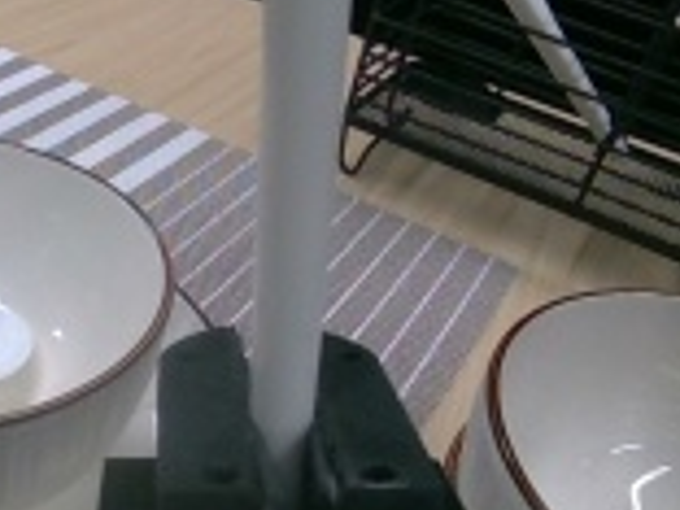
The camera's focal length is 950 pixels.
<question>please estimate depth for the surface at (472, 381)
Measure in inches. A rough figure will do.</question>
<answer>About 14 in.</answer>
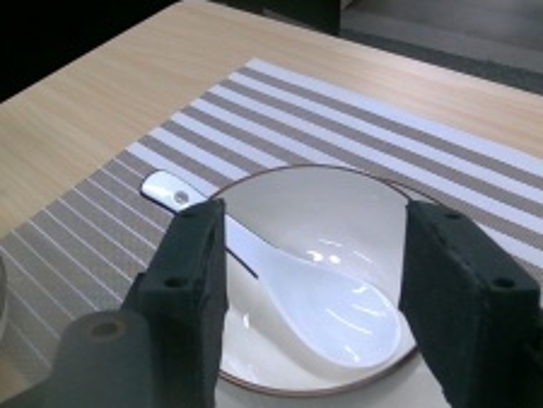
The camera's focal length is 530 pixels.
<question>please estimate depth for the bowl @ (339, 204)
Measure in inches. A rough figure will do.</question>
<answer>About 10 in.</answer>
